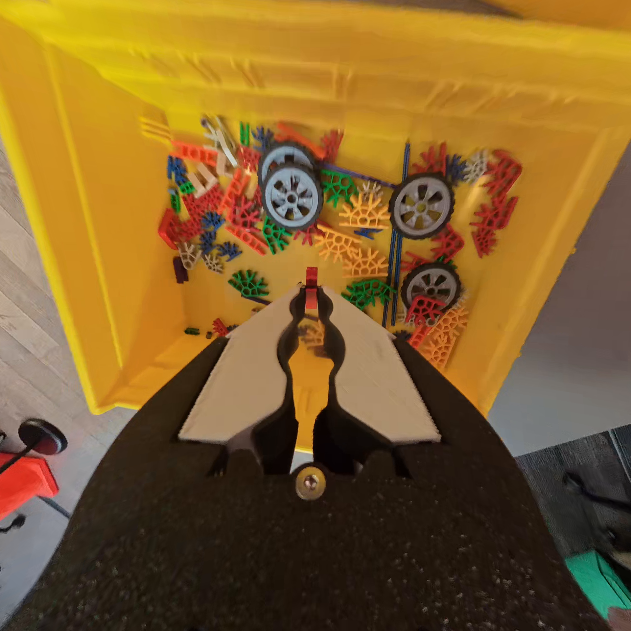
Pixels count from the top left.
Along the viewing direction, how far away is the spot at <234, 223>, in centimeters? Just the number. 21.1
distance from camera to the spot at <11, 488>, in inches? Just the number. 56.4
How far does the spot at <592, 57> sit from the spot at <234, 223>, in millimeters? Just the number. 200
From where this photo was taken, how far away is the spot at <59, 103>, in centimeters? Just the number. 13.0
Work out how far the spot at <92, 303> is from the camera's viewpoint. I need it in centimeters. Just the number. 16.6
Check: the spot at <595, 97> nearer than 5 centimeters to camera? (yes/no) No
